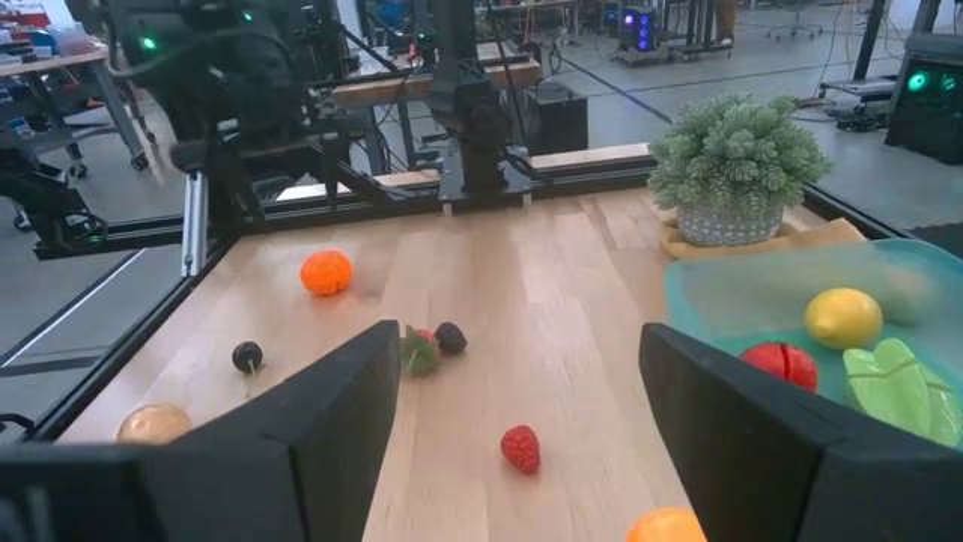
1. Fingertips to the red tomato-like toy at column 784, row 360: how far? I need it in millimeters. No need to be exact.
258 mm
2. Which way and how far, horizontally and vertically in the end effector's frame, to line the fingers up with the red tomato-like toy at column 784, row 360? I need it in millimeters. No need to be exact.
175 mm right / 102 mm down
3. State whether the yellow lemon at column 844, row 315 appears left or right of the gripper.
right
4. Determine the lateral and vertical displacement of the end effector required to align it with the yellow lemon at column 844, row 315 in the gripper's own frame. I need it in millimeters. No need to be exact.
241 mm right / 93 mm down
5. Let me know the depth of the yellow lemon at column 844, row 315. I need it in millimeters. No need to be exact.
332 mm
